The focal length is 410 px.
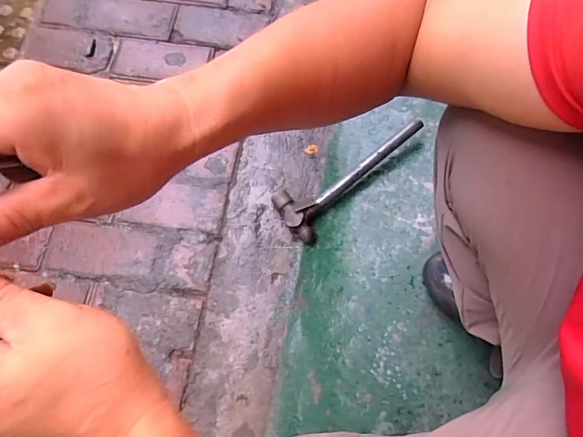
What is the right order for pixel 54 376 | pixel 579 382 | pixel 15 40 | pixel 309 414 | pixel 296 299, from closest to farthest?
pixel 54 376 < pixel 579 382 < pixel 309 414 < pixel 296 299 < pixel 15 40

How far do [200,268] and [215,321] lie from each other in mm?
111

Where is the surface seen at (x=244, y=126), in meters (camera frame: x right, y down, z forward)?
(-0.029, -0.058, 0.260)

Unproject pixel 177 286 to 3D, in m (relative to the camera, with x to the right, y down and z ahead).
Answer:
(-0.225, 0.136, 0.815)

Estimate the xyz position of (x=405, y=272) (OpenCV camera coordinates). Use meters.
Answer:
(0.211, 0.100, 0.740)

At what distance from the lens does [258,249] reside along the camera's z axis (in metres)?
0.83

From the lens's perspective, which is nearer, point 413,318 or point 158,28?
point 413,318

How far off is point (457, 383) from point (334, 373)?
0.20m

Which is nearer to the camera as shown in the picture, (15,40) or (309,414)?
(309,414)

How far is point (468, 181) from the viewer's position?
0.35 meters

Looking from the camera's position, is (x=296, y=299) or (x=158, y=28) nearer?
(x=296, y=299)

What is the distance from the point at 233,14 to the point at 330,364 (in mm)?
863

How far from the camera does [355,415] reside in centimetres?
67.4

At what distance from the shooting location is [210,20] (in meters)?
1.04

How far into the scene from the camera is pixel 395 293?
729mm

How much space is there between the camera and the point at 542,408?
1.125 feet

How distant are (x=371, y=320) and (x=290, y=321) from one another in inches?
6.15

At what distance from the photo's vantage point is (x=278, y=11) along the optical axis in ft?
3.51

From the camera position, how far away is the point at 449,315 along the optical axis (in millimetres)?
696

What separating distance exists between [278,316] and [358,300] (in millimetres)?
160

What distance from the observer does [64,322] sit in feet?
0.65

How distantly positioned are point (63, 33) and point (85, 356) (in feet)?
3.54

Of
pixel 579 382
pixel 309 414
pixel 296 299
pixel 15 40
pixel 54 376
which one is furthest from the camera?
pixel 15 40
